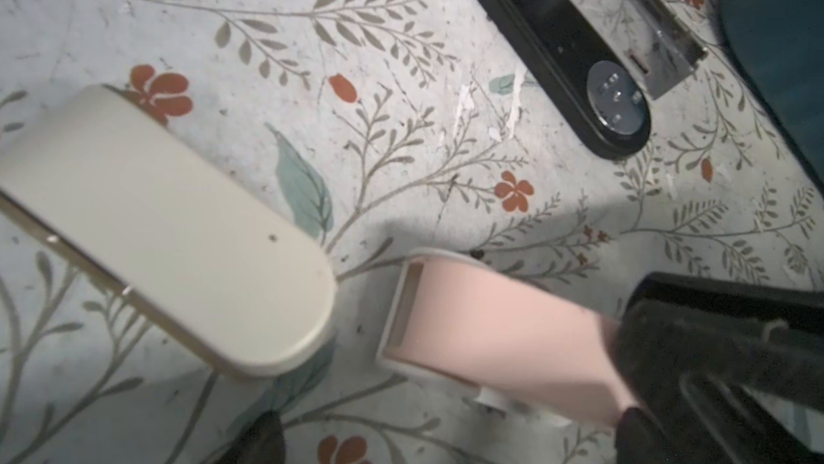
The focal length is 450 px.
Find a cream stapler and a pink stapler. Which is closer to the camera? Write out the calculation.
Cream stapler: pixel (159, 231), depth ≈ 7.2 cm
Pink stapler: pixel (487, 340), depth ≈ 9.5 cm
Comparison: 7.2 < 9.5
Closer: cream stapler
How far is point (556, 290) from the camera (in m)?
0.144
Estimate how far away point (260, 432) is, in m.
0.084
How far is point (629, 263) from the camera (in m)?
0.160
